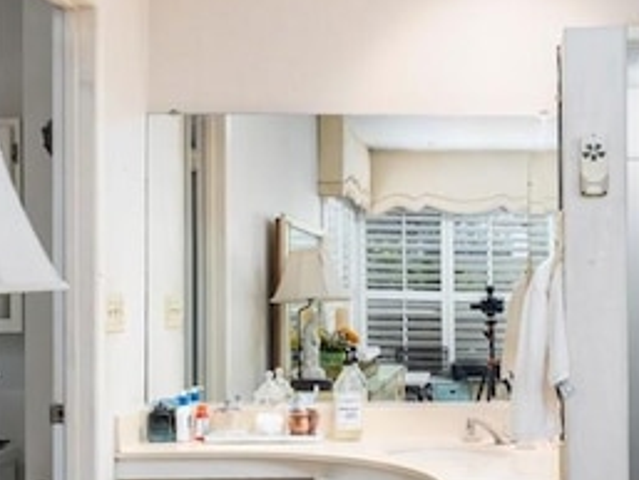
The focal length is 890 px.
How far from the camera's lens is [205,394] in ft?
10.1

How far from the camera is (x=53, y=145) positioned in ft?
9.11

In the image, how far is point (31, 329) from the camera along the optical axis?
9.51 feet

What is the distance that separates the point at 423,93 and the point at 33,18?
1.25 meters

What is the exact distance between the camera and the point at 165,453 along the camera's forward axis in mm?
2748

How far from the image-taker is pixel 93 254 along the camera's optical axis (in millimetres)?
2711

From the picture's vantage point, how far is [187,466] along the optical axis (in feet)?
8.98

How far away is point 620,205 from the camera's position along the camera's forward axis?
1880 mm

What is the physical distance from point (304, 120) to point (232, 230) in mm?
440

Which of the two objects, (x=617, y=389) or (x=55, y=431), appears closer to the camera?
(x=617, y=389)

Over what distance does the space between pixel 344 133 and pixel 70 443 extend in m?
1.30

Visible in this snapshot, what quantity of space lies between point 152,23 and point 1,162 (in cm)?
171

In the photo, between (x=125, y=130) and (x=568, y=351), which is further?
(x=125, y=130)

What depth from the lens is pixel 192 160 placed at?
3143 millimetres

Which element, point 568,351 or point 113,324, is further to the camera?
point 113,324

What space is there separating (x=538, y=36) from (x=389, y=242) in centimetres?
85

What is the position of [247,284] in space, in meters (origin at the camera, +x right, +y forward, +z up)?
(-0.23, 3.09, -0.16)

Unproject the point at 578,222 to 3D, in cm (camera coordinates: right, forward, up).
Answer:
(57, 190, 4)

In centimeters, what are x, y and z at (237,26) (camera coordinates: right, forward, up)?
(-25, 312, 69)

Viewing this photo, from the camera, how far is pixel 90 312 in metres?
2.68

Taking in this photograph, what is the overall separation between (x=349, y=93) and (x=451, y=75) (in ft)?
1.12
